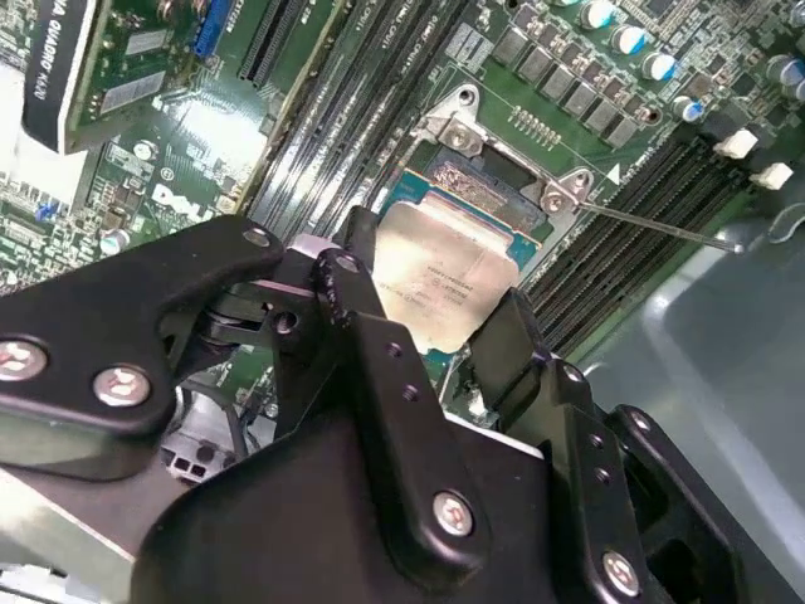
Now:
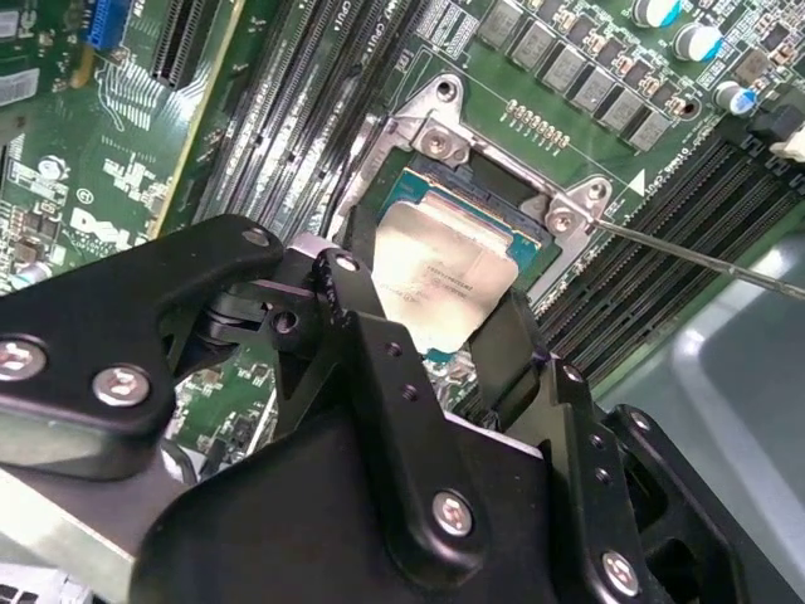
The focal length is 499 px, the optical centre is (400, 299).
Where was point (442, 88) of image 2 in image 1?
[463, 95]
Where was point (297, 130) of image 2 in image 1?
[348, 124]
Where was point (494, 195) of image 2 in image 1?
[501, 181]
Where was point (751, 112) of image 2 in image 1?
[700, 120]
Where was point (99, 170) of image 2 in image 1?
[182, 153]
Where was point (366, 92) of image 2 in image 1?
[405, 96]
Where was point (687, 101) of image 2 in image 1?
[651, 110]
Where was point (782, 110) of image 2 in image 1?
[720, 118]
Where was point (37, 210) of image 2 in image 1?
[125, 185]
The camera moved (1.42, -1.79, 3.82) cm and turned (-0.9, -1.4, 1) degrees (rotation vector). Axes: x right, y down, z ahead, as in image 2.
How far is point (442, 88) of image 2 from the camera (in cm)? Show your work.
Match in image 1: (463, 95)
Lens distortion: small
Corrected for the turn = (463, 95) rotated by (0.9, 1.4, -1) degrees = (472, 84)
Disparity in x = 472 - 442 = 30 px
Pixels from centre = 472 - 400 = 72 px
Depth = (focal length * move right - pixels from centre * move ahead) / disparity = (499 * 1.42 - 72 * 3.82) / 30 = (708.58 - 275.04) / 30 = 433.54 / 30 = 14.5 cm
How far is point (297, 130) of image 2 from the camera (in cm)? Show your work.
Match in image 1: (348, 124)
Lens distortion: small
Corrected for the turn = (348, 124) rotated by (0.9, 1.4, -1) degrees = (357, 116)
Disparity in x = 357 - 297 = 60 px
Pixels from centre = 357 - 400 = -43 px
Depth = (focal length * move right - pixels from centre * move ahead) / disparity = (499 * 1.42 - (-43) * 3.82) / 60 = (708.58 - (-164.26)) / 60 = 872.84 / 60 = 14.5 cm
